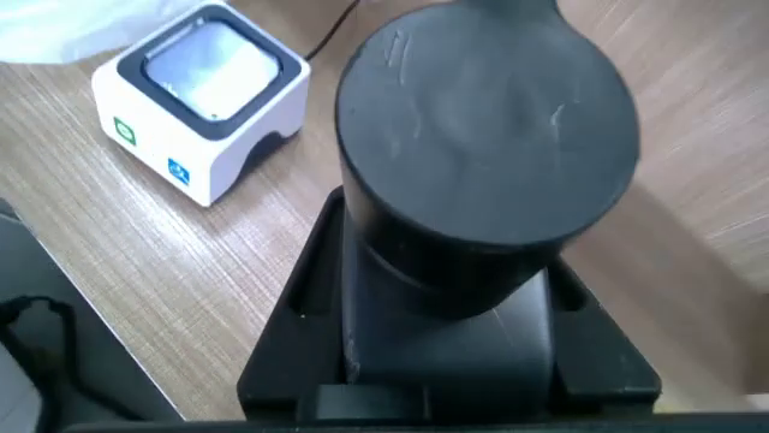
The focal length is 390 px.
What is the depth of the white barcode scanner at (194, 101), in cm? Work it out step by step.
Physical size ~ 12.7 cm
Edge pixels: (133, 154), (272, 36)
Size in the image = sqrt((272 - 133)**2 + (154 - 36)**2) = 182 px
Distance = focal length * physical size / size in the image = 390 * 12.7 / 182 = 27.2 cm
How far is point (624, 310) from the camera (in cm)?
34.8
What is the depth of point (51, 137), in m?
0.255
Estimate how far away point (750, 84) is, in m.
0.314
